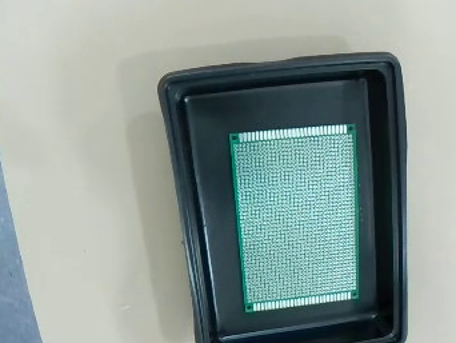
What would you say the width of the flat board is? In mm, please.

~78mm

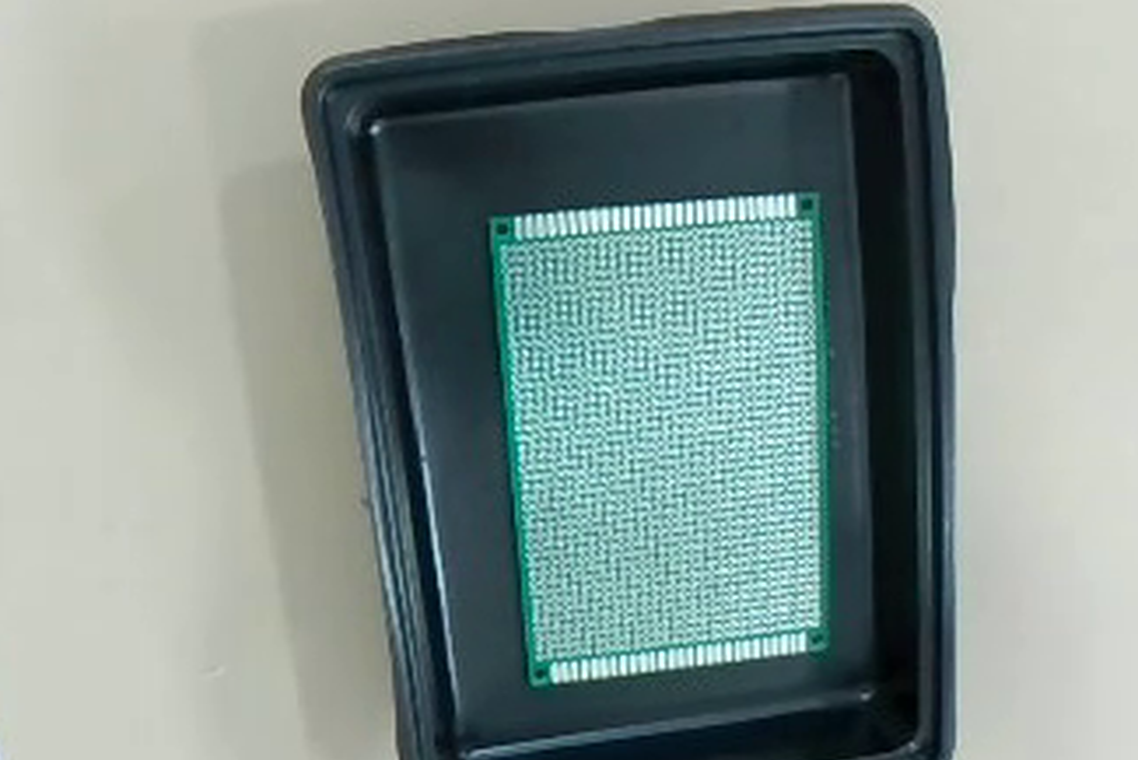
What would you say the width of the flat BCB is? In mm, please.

~80mm

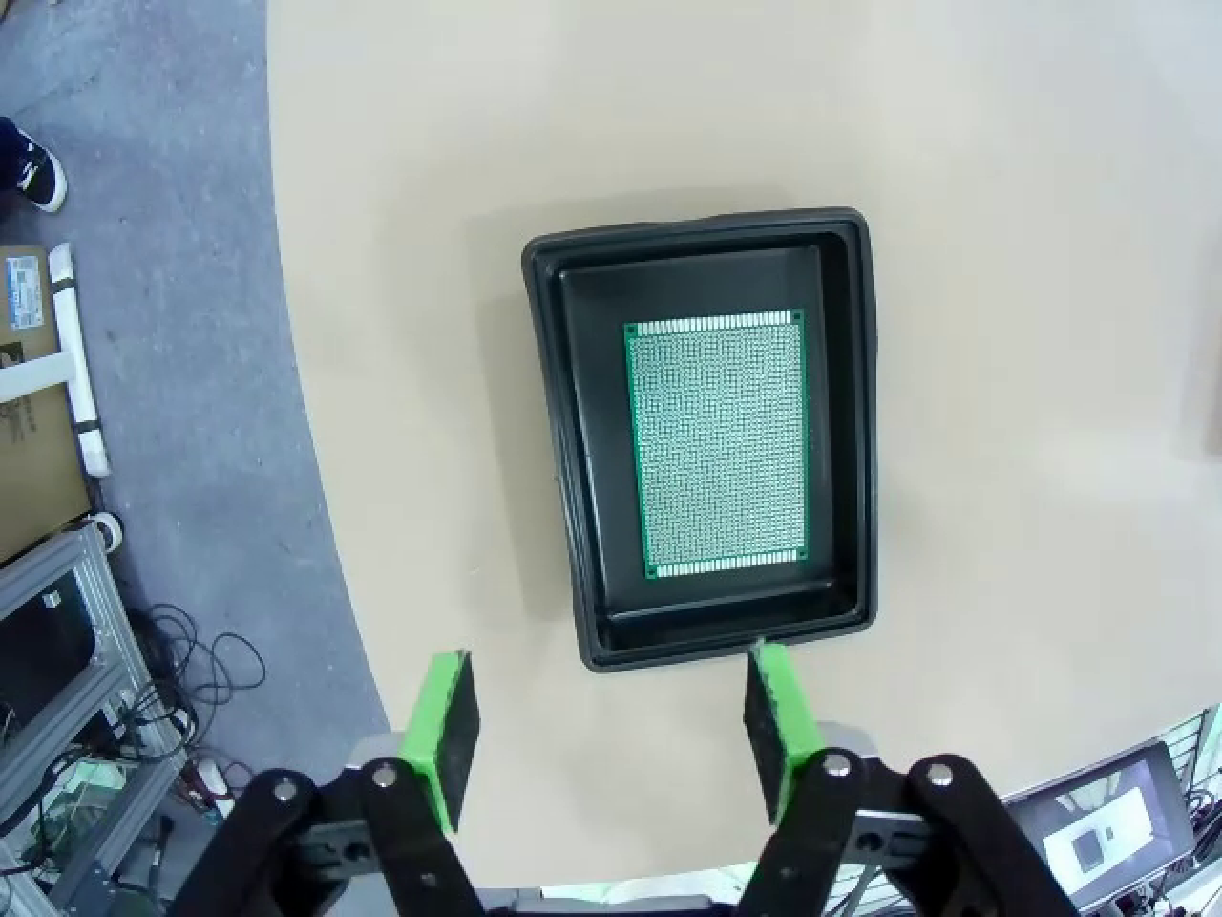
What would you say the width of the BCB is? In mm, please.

~80mm

